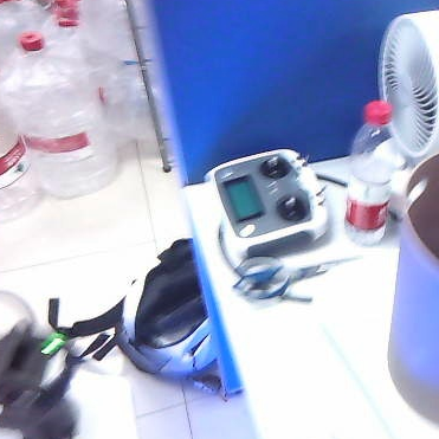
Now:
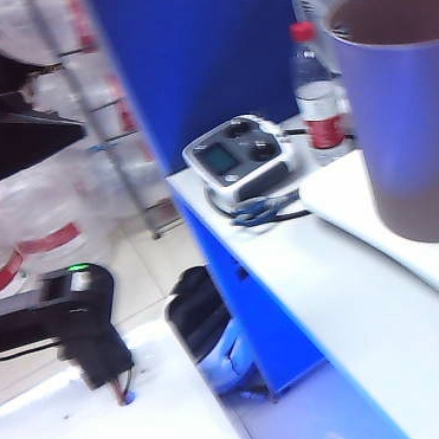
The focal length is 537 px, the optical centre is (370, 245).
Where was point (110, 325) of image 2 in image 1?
[58, 406]
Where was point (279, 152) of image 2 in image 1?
[309, 217]
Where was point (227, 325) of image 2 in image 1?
[201, 324]
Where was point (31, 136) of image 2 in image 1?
moved
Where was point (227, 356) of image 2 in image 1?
[191, 352]
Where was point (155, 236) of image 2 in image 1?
[165, 168]
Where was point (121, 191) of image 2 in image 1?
[143, 114]
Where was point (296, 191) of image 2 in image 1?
[314, 271]
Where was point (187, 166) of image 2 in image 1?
[209, 180]
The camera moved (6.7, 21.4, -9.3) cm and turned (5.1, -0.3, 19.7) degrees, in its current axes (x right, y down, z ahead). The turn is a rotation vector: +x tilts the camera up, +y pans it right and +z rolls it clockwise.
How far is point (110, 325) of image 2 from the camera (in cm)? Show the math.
Same point in image 1: (58, 406)
Lens distortion: small
With the camera's turn undone = (58, 406) rotated by (-5.1, 0.3, -19.7) degrees = (133, 559)
Disparity in y = 559 - 325 = 234 px
Pixels from centre = 559 - 245 = 314 px
Depth = (focal length × move down - pixels from centre × move ahead) / disparity = (537 × 21.4 - 314 × (-9.3)) / 234 = (11491.8 - (-2920.2)) / 234 = 14412 / 234 = 61.6 cm
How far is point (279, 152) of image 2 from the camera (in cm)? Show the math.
Same point in image 1: (309, 217)
Lens distortion: small
With the camera's turn undone = (309, 217) rotated by (-5.1, 0.3, -19.7) degrees = (314, 286)
Disparity in y = 286 - 152 = 134 px
Pixels from centre = 286 - 245 = 41 px
Depth = (focal length × move down - pixels from centre × move ahead) / disparity = (537 × 21.4 - 41 × (-9.3)) / 134 = (11491.8 - (-381.3)) / 134 = 11873.1 / 134 = 88.6 cm
